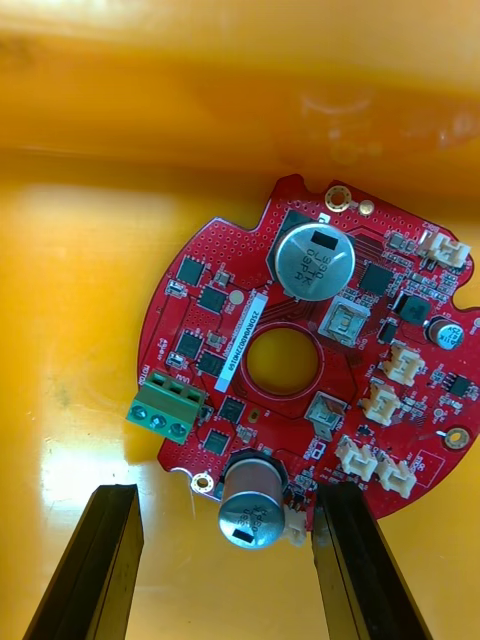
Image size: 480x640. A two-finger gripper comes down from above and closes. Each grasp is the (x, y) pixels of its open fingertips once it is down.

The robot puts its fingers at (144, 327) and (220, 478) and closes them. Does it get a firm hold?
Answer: No

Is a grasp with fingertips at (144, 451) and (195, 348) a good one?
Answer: Yes

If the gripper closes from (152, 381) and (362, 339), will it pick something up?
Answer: No

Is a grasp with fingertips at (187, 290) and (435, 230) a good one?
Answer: Yes

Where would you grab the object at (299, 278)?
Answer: [[279, 336], [344, 178]]

